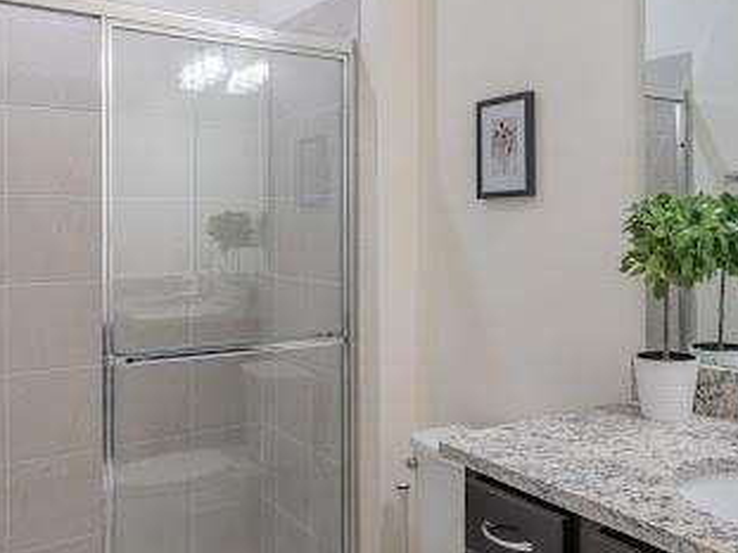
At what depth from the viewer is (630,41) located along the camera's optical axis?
1749 millimetres

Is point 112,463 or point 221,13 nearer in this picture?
point 112,463

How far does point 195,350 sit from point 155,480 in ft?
1.35

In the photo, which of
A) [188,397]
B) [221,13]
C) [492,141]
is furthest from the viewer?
[221,13]

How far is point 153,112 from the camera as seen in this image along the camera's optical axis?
7.69 ft

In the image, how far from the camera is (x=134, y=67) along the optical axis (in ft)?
7.54

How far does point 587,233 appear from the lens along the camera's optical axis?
1.88m

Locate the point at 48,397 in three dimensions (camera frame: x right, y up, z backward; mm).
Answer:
(-1016, -387, -2733)

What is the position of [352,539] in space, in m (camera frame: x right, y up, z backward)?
(-0.04, -0.84, -2.61)

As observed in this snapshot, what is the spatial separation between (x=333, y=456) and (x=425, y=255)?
28.7 inches

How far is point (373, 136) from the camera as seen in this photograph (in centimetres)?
250

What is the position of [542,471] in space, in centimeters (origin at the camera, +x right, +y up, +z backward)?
(28, -31, -127)

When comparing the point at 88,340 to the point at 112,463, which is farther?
the point at 88,340

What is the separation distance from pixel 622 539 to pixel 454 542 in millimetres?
991

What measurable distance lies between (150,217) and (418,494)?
3.55ft

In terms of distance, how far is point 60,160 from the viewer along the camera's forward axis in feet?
8.93

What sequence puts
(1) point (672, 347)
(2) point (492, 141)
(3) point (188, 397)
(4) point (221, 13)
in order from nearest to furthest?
(1) point (672, 347)
(2) point (492, 141)
(3) point (188, 397)
(4) point (221, 13)

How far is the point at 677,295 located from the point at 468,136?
84cm

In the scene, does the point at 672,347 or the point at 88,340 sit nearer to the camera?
the point at 672,347

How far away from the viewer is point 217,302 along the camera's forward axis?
8.14 feet

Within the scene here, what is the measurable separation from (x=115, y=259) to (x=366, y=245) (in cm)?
73

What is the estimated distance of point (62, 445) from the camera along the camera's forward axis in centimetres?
276

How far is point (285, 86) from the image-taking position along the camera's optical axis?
251 centimetres
